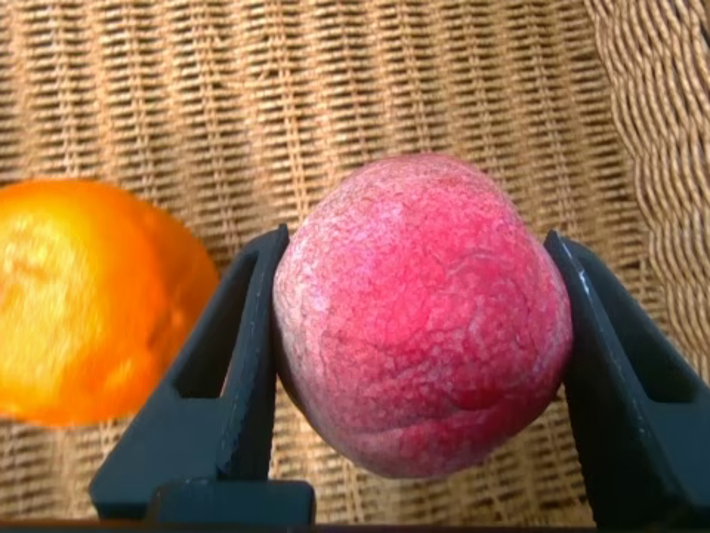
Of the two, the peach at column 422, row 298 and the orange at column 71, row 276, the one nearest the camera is the peach.
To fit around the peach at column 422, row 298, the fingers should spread 2 inches.
